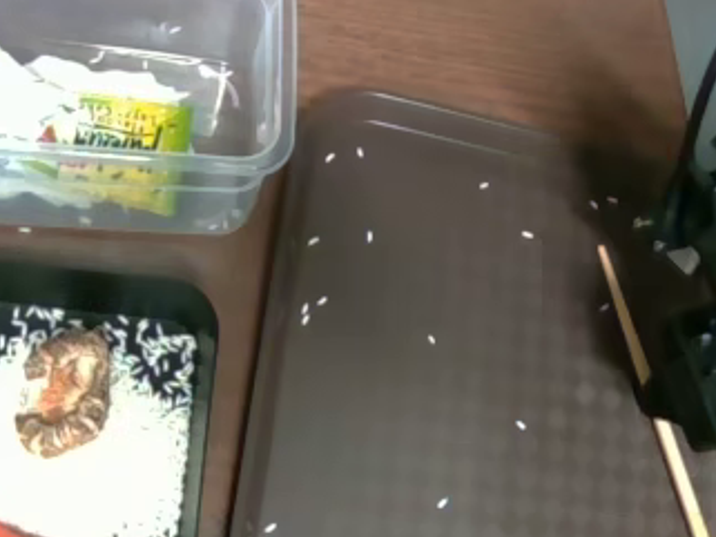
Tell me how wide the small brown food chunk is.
Best guess: 1.5 inches.
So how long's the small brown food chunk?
Looks like 2.3 inches.
